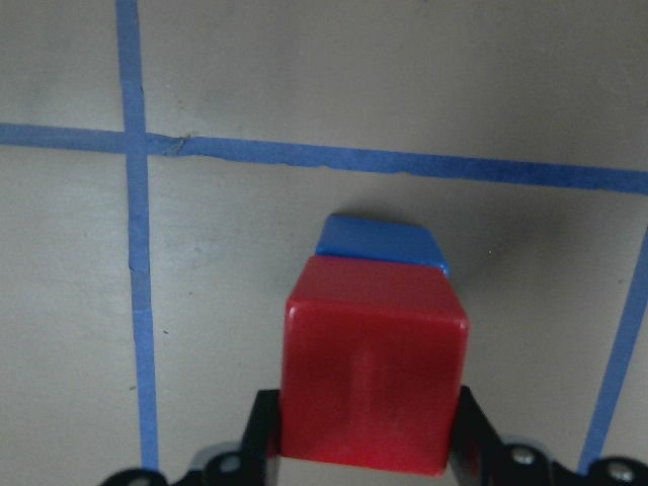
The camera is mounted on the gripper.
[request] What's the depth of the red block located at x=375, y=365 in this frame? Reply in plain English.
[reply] The red block located at x=375, y=365 appears at a camera distance of 129 millimeters.
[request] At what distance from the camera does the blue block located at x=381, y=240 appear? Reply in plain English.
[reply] Along the camera's viewing axis, the blue block located at x=381, y=240 is 189 millimeters out.
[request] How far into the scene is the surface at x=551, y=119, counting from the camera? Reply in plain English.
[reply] Seen from the camera, the surface at x=551, y=119 lies at a depth of 200 millimeters.
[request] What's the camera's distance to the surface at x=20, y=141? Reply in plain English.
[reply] The surface at x=20, y=141 is at a depth of 219 millimeters.
